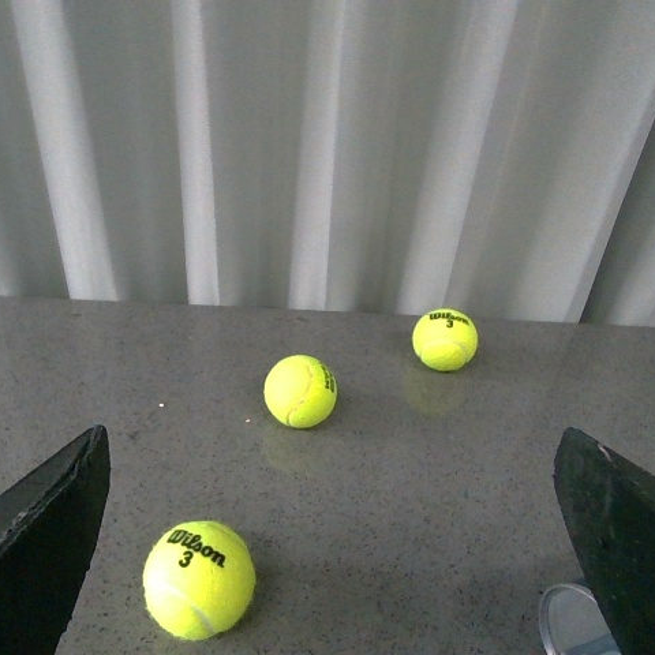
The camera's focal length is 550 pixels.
Q1. Work out where to send the fingers, relative to themselves, to reach the ball seen at (198, 579). Answer in a sentence.
A1. It's 5.4 cm left, 20.9 cm down and 12.3 cm forward.

